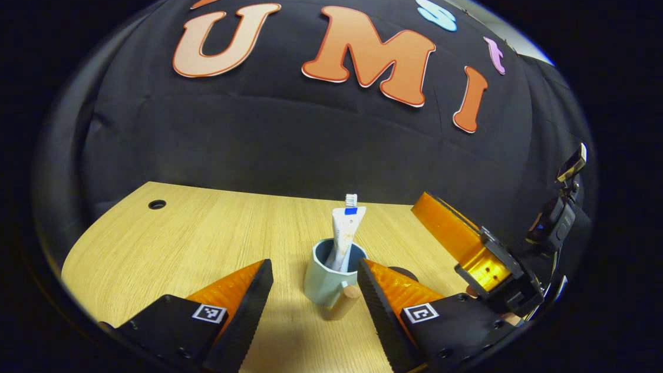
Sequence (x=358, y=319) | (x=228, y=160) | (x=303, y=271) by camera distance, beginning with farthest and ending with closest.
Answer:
(x=228, y=160)
(x=303, y=271)
(x=358, y=319)

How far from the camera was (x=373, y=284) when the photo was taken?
106 millimetres

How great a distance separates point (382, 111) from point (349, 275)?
0.48 meters

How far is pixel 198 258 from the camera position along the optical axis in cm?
26.8

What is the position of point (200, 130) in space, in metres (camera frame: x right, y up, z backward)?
(-0.352, 0.176, -0.400)

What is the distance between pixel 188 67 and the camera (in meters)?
0.29

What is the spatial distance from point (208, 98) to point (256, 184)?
1.041 ft

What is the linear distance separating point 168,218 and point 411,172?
0.75 m

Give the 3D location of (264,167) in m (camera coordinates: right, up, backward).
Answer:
(-0.187, 0.063, -0.502)

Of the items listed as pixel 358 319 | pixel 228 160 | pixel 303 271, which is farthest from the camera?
pixel 228 160

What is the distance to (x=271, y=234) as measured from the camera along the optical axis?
16.11 inches

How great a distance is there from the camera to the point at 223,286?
0.290ft

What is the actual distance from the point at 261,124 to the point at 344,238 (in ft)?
1.27

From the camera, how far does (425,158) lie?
0.59 metres

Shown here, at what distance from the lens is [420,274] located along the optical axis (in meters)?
0.35

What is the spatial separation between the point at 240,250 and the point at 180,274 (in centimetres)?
14.4

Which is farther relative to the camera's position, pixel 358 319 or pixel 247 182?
pixel 247 182

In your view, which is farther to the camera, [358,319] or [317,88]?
[317,88]

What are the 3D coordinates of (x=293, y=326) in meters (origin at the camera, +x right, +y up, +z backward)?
(-0.049, -0.235, -0.202)

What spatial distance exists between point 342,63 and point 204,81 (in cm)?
36.6

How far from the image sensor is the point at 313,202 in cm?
59.4

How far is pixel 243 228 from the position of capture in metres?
0.40
